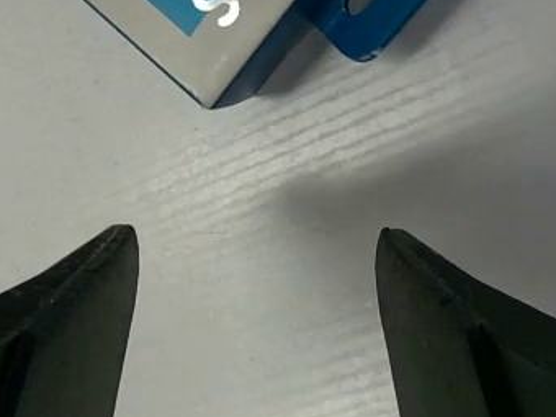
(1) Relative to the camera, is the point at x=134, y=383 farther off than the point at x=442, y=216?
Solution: yes
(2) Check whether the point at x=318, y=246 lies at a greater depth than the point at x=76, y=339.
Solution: yes
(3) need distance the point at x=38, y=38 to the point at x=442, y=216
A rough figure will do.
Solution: My estimate is 142 mm.
